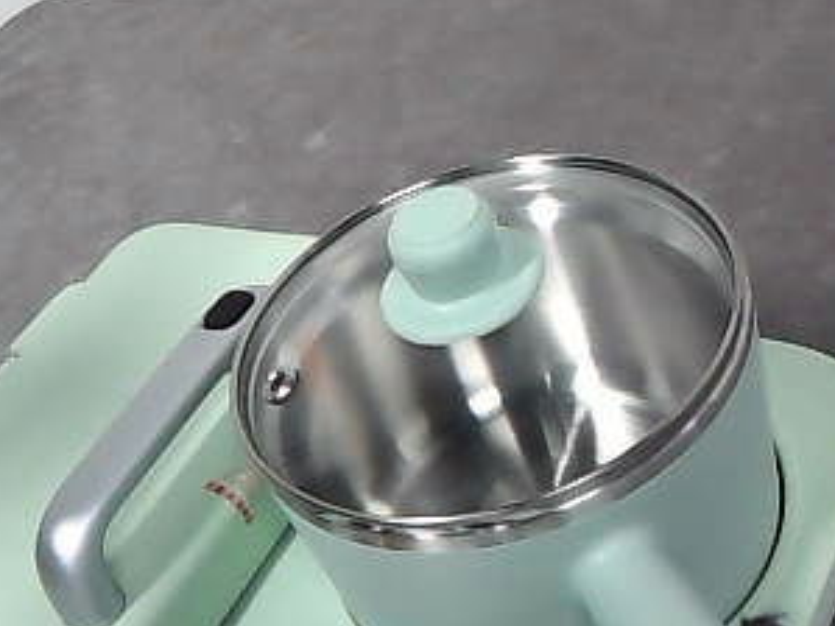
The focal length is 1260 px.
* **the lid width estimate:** 10 centimetres
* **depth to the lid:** 35 centimetres
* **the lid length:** 15 centimetres
